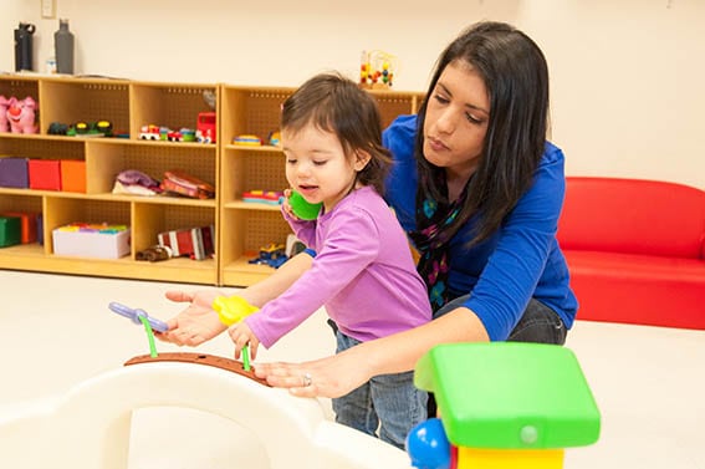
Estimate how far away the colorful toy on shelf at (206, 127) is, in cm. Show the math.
Endpoints: (206, 111), (206, 143)
Actual span ≈ 20.4 cm
Span in the image = 143 − 111 = 32 px
Focal length ≈ 630 px
Distance from the camera = focal length × actual span ÷ span in the image = 630 × 20.4 ÷ 32 = 401.6 cm
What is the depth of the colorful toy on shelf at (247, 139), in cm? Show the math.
Endpoints: (232, 140), (262, 140)
Actual span ≈ 18.8 cm
Span in the image = 262 − 232 = 30 px
Distance from the camera = focal length × actual span ÷ span in the image = 630 × 18.8 ÷ 30 = 394.8 cm
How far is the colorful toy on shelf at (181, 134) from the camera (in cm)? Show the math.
Endpoints: (166, 135), (195, 135)
Actual span ≈ 18.6 cm
Span in the image = 195 − 166 = 29 px
Distance from the camera = focal length × actual span ÷ span in the image = 630 × 18.6 ÷ 29 = 404.1 cm
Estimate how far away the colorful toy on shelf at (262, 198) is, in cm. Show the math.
Endpoints: (242, 195), (283, 199)
Actual span ≈ 27.0 cm
Span in the image = √((283 − 242)² + (199 − 195)²) = 41 px
Distance from the camera = focal length × actual span ÷ span in the image = 630 × 27.0 ÷ 41 = 414.9 cm
